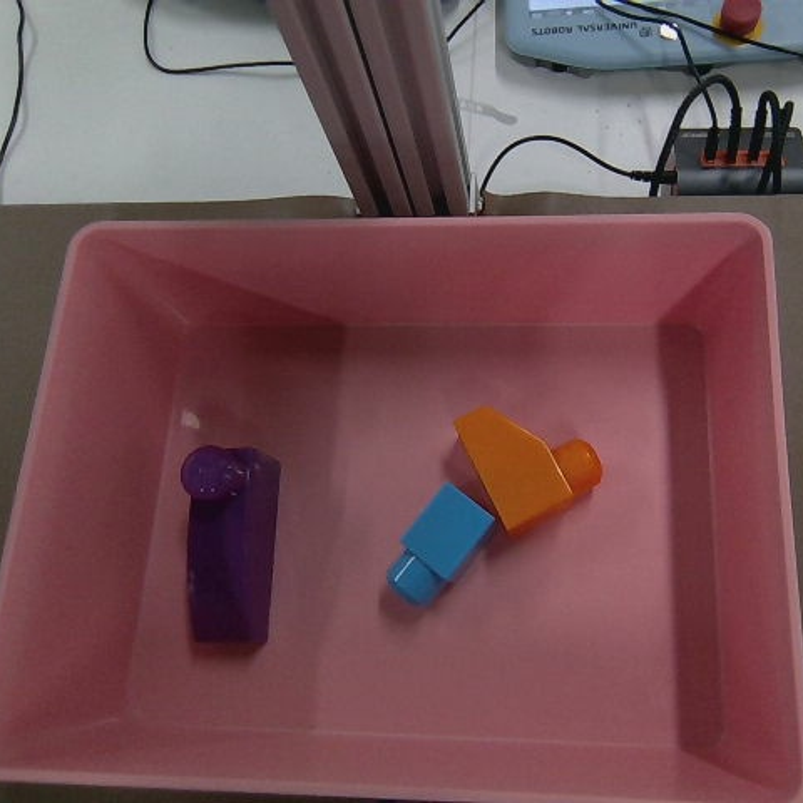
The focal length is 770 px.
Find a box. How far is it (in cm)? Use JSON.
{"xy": [611, 656], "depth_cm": 38.4}
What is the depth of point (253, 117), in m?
0.635
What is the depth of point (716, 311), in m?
0.401
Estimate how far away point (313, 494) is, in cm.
42.1
